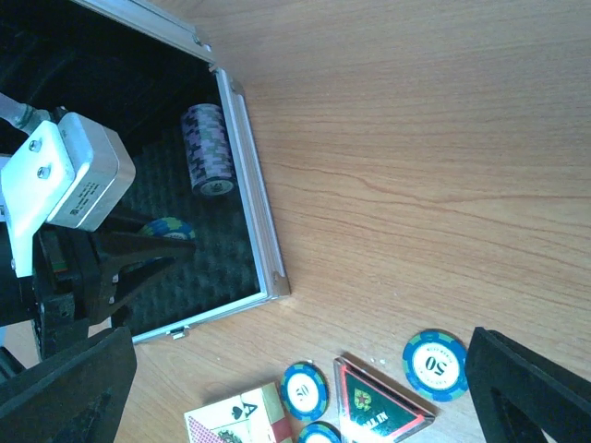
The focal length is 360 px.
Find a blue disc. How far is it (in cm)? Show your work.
Location: (434, 357)
Edges: (432, 329), (436, 400)
Size in pixels = √((436 - 432)² + (400 - 329)²) = 71 px
Actual size ≈ 4.1 cm
Depth = focal length · actual size / size in pixels = 360 · 4.1 / 71 = 20.8 cm
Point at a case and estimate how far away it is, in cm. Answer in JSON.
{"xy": [126, 65], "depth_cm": 29.7}
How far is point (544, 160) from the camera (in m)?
0.198
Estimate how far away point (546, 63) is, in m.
0.203
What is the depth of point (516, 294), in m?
0.198
